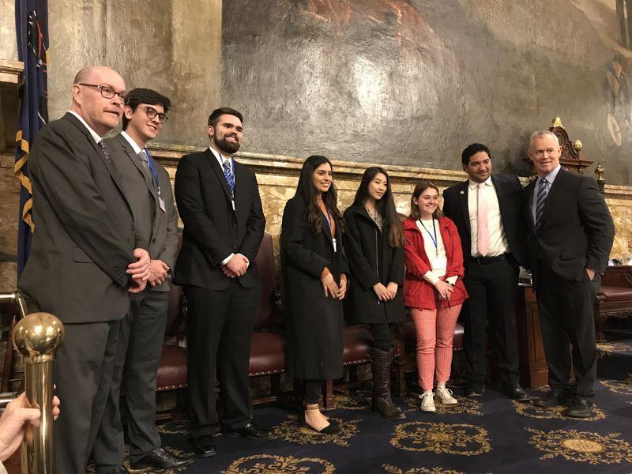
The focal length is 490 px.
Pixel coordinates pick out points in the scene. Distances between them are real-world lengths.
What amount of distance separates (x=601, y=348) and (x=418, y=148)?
8.94 feet

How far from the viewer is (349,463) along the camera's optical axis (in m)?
2.57

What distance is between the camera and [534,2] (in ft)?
20.9

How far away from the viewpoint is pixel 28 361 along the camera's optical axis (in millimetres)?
937

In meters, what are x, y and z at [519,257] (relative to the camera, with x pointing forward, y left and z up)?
(3.76, -1.57, -0.16)

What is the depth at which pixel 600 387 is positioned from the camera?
13.5 feet

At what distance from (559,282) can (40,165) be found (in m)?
3.26

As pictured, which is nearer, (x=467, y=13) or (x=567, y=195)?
(x=567, y=195)

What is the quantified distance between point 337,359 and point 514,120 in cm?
437

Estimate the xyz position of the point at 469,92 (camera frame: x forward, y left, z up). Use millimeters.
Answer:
(5742, -1815, 1712)

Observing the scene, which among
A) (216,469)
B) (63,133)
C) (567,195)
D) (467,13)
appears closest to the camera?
(63,133)

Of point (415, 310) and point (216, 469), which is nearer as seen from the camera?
point (216, 469)

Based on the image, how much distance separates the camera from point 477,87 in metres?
5.81

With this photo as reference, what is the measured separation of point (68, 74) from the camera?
3.63 meters

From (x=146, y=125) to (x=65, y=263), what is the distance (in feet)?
3.39

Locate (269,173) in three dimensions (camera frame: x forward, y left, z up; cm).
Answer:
(441, 42, 58)

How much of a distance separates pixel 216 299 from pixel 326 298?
0.76 metres

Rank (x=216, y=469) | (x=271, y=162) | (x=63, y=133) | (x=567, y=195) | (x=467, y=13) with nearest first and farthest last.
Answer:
(x=63, y=133) < (x=216, y=469) < (x=567, y=195) < (x=271, y=162) < (x=467, y=13)

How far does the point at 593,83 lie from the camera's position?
271 inches

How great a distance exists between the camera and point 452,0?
18.4 ft

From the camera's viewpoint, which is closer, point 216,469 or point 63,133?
point 63,133

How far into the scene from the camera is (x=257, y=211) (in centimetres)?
312

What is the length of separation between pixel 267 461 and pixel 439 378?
1.63m
